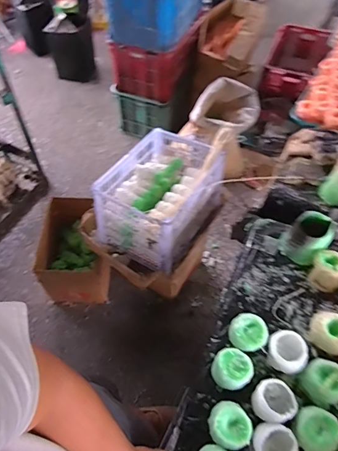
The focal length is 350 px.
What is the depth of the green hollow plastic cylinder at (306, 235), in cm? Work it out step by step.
Endpoints: (329, 217), (290, 260)
Physical size ≈ 13.9 cm
Size in pixels = √((329 - 290)² + (260 - 217)²) = 58 px
Distance = focal length · physical size / size in pixels = 350 · 13.9 / 58 = 83.9 cm
